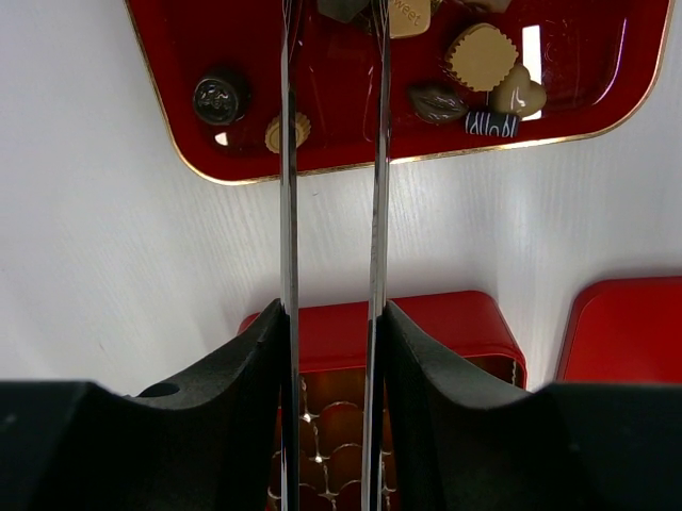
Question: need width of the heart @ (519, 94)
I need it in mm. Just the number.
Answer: 23

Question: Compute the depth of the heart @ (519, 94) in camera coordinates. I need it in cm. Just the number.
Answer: 20.5

